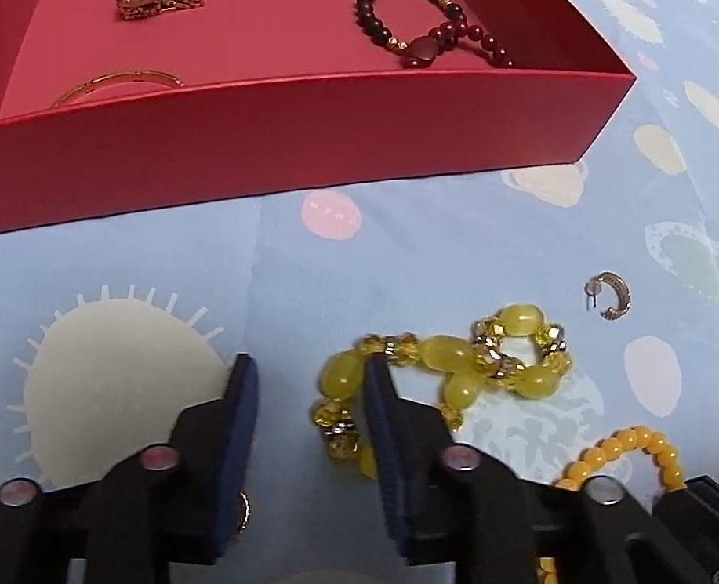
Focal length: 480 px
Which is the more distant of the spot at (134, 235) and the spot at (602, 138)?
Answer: spot at (602, 138)
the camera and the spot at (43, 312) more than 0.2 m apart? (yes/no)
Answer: No.
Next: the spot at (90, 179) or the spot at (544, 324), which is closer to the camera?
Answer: spot at (90, 179)
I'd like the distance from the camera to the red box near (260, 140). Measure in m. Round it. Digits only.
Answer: 0.13
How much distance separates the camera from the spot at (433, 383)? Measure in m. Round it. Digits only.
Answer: 0.14
